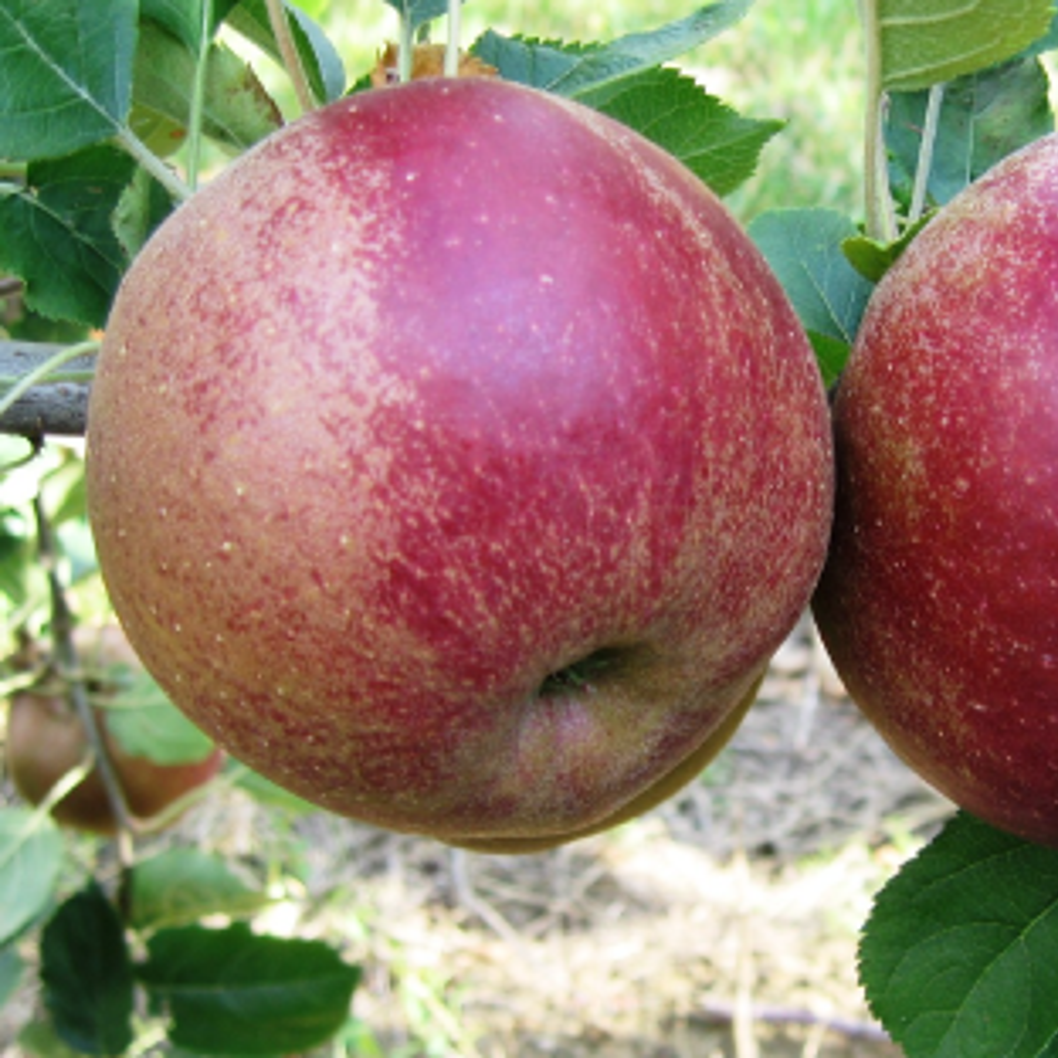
**I wonder if the twig located at 83,700 is further away from the camera than the green leaf located at 686,123.**
Yes

**Could you check if the large red apple located at 462,462 is closer to the camera than 490 mm?**
Yes

**Using depth, how far is the green leaf located at 686,123 from the point at 1005,713? I need it in millimeters. Leave out the unit.**
100

**need distance the large red apple located at 462,462 to the point at 272,452
I need it in millimeters. Leave out the unit.**
20

**What's the distance to the point at 357,262 from the camera position? I need it in millimeters. Leave out the unit.**
235

**Find the distance between the point at 272,452 and the camera. I need it in millimeters. Leave out the unit.**
232

